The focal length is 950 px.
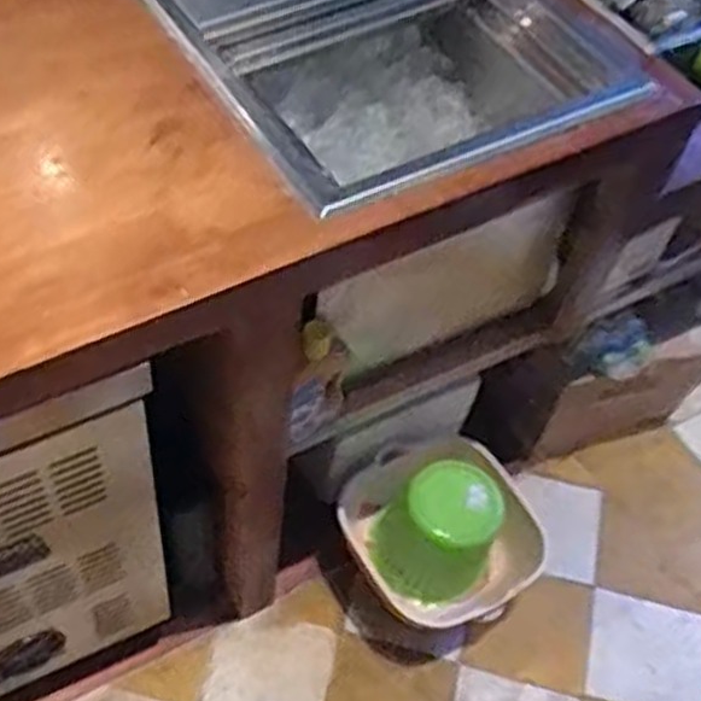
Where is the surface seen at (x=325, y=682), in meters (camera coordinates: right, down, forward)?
(-0.039, 0.521, 1.457)

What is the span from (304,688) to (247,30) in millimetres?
947

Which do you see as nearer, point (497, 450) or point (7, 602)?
point (7, 602)

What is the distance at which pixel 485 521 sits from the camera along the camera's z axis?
4.810 ft

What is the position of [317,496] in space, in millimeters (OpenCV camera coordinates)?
(-54, 235, 1517)

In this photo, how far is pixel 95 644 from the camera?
4.366 feet

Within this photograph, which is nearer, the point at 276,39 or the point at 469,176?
the point at 469,176

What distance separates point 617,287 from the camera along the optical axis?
1.421 m

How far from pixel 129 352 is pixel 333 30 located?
0.540m

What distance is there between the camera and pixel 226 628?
1.487m

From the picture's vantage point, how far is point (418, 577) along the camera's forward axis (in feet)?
4.962

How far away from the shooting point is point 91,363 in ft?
2.852

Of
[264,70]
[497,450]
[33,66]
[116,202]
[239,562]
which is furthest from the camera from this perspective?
[497,450]

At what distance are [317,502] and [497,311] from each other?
426 millimetres

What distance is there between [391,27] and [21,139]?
0.491m

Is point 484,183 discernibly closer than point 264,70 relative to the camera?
Yes

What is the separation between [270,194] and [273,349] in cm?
16.5

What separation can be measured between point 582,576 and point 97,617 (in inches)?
32.07

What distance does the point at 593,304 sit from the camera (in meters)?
1.410

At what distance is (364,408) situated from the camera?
4.409 feet

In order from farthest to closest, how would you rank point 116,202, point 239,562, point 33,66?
point 239,562 → point 33,66 → point 116,202

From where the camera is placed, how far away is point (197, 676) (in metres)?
1.450

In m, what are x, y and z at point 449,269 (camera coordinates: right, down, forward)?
(0.123, -0.101, 1.265)
